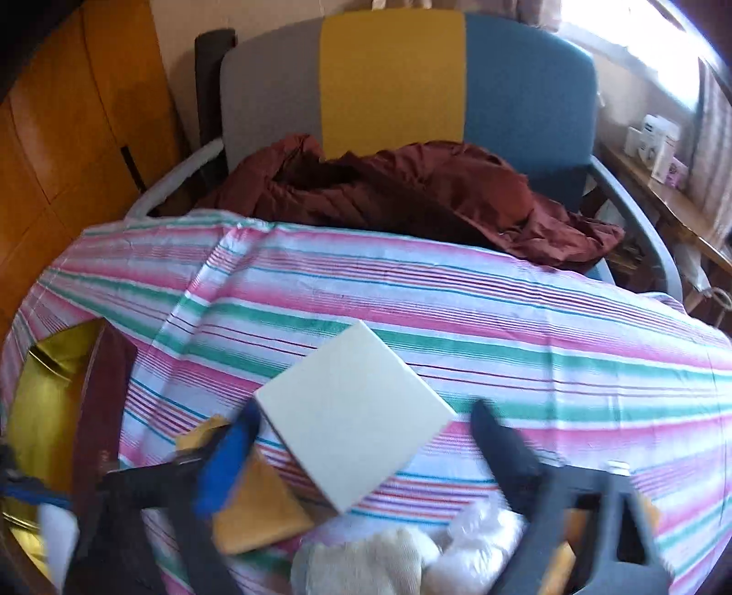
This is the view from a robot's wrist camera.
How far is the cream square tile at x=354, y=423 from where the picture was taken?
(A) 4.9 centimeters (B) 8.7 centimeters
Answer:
(B)
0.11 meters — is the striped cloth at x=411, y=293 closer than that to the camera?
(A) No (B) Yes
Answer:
(A)
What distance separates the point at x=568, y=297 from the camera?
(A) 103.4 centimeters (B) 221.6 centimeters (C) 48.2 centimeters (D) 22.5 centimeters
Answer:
(D)
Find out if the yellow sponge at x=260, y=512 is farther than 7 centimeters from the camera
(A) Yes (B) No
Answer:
(A)
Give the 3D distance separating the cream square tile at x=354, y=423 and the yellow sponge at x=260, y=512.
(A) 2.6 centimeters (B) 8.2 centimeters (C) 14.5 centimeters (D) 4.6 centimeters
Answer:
(B)
